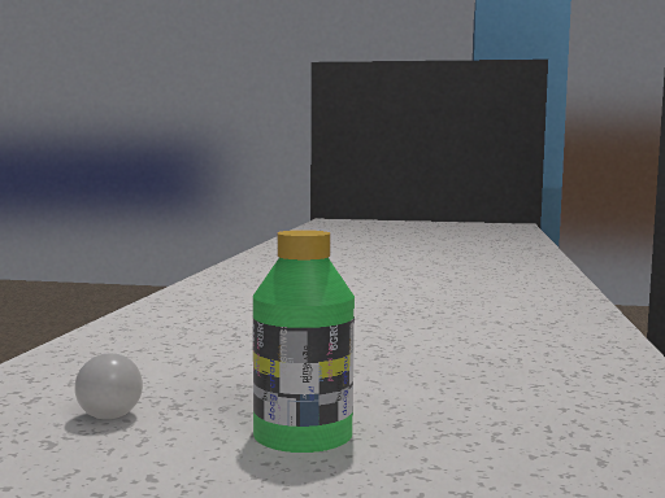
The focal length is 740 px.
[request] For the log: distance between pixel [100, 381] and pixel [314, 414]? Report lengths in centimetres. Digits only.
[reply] 13
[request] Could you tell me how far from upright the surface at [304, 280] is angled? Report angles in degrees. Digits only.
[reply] 34
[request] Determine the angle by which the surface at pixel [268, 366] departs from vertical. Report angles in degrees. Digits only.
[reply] 0
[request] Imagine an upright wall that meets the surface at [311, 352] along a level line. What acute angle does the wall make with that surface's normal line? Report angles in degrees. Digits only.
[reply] 90
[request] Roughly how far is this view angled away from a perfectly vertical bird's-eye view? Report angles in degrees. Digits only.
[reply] 82
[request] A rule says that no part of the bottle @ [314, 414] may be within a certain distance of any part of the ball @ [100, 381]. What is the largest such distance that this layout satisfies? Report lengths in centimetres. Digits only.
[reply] 7
